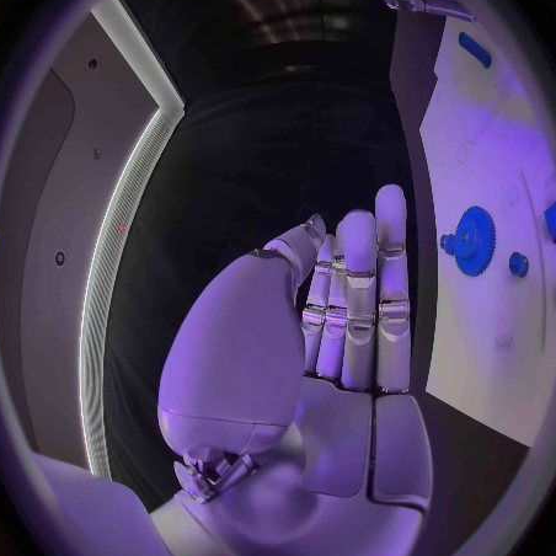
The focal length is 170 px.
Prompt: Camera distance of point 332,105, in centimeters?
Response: 64.7 centimeters.

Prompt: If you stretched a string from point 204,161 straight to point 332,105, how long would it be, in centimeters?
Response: 73.0 centimeters.

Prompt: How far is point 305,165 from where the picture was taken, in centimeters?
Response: 62.1 centimeters.

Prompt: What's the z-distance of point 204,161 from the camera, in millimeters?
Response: 829 millimeters.

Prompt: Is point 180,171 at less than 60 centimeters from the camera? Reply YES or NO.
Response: NO.

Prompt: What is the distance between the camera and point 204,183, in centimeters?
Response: 78.3 centimeters.

